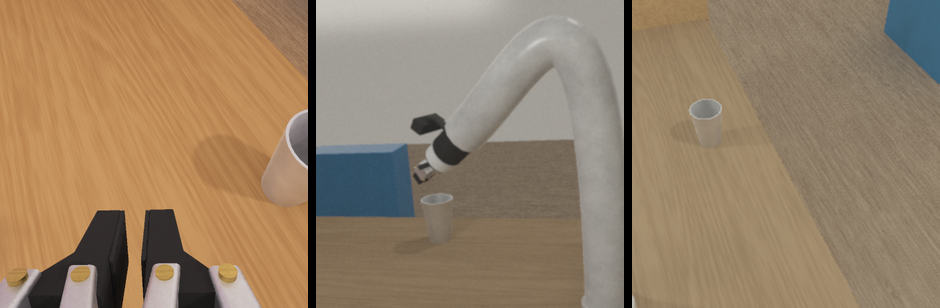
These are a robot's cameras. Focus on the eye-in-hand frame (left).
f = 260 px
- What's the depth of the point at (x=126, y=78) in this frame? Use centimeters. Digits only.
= 43.6
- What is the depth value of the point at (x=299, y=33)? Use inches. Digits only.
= 59.8
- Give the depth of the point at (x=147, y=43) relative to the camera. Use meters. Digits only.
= 0.476
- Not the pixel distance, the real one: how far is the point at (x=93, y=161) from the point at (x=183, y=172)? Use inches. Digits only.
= 4.8
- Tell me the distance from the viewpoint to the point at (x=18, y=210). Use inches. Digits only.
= 13.1
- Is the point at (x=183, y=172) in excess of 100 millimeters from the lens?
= yes
